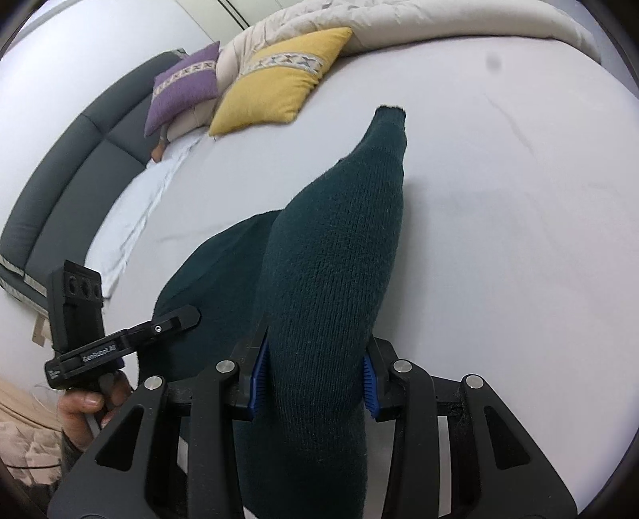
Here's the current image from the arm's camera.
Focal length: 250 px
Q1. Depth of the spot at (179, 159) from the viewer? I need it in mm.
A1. Approx. 862 millimetres

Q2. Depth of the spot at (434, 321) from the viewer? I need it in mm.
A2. Approx. 170 millimetres

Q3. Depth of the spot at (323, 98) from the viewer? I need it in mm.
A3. Approx. 479 millimetres

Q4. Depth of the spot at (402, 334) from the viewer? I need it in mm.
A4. Approx. 178 millimetres

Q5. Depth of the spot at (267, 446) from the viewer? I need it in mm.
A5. Approx. 82 millimetres

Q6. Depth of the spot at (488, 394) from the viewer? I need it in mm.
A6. Approx. 56 millimetres

